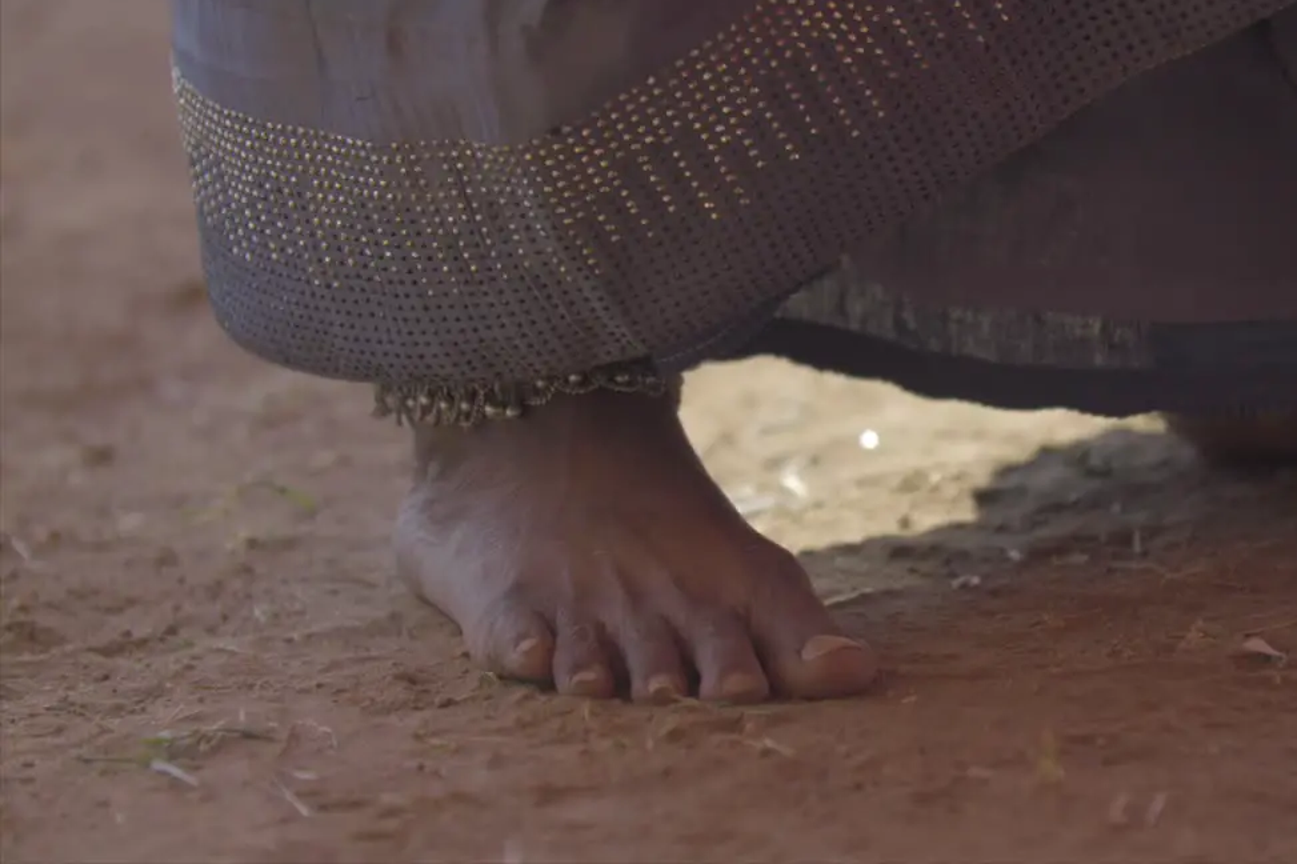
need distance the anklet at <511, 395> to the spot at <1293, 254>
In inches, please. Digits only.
8
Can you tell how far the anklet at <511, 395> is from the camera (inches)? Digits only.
29
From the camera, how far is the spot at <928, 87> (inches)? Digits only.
27
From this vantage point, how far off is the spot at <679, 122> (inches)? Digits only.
26
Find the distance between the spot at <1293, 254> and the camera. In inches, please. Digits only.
30
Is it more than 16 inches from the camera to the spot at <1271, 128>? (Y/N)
Y.
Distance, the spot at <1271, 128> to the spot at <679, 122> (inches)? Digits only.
7
